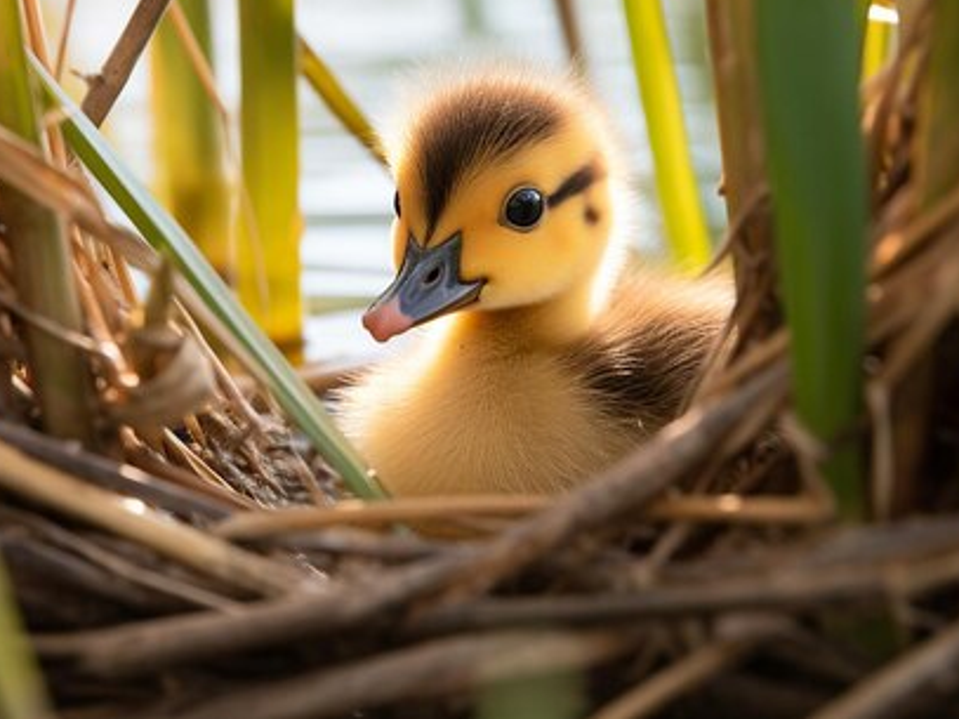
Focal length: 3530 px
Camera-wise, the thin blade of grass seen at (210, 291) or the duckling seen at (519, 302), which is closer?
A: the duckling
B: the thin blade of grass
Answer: B
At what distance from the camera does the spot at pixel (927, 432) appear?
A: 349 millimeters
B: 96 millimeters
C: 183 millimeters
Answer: A
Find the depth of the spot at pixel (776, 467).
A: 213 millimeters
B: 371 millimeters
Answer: B
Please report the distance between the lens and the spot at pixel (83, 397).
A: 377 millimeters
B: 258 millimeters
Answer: A
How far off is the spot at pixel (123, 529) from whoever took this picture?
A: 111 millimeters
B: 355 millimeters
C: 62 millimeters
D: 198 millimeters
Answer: B
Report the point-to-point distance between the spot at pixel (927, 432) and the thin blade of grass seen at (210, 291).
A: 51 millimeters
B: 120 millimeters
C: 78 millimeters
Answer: C
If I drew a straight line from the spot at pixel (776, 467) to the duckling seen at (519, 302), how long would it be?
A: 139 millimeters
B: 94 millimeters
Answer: B
